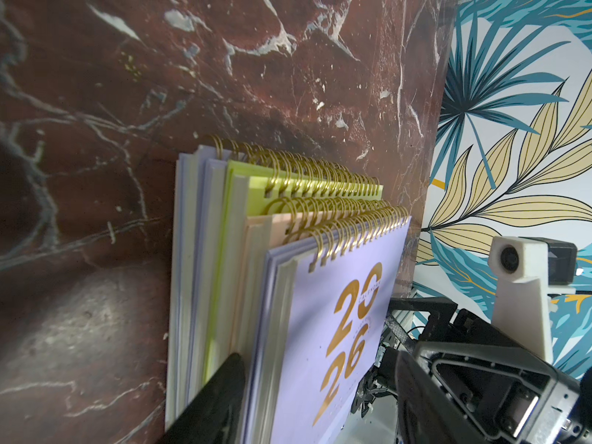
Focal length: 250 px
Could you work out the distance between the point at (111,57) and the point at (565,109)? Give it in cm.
About 77.1 centimetres.
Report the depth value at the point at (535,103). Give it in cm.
That's 51.0 centimetres.
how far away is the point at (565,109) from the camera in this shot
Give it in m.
Its depth is about 0.481 metres.
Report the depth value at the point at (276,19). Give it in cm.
16.4 centimetres, roughly.
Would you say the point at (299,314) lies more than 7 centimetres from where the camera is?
yes
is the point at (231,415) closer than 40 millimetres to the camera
no
